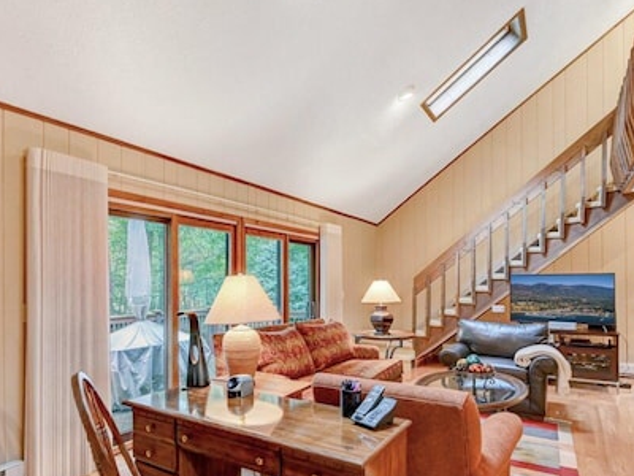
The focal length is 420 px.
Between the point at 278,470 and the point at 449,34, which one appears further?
the point at 449,34

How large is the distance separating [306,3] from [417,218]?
16.3ft

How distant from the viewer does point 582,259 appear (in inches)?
259

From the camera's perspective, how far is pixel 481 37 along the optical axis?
437cm

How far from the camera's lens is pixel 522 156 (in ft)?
22.6

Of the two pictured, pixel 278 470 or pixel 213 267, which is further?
pixel 213 267

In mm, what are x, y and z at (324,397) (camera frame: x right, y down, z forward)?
(21, 799, 2096)

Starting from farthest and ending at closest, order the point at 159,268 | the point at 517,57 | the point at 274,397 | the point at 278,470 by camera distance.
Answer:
the point at 517,57
the point at 159,268
the point at 274,397
the point at 278,470

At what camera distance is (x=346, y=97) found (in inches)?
158

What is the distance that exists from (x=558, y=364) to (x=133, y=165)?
4.12 m

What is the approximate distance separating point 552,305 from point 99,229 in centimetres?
551

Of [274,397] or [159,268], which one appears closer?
[274,397]

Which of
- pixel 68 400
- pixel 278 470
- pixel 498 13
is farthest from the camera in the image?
pixel 498 13

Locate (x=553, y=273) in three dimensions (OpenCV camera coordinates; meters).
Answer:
(3.12, 0.52, 6.36)

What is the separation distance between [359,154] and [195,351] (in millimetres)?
3450

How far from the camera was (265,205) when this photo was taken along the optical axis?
15.6 ft

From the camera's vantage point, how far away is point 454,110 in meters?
5.54

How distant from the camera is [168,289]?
351cm

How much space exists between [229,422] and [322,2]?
8.62 ft

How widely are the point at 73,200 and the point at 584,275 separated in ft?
19.3

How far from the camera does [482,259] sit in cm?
693

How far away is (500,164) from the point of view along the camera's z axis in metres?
6.99

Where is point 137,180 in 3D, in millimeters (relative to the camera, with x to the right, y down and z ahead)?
(-1422, -451, 3161)
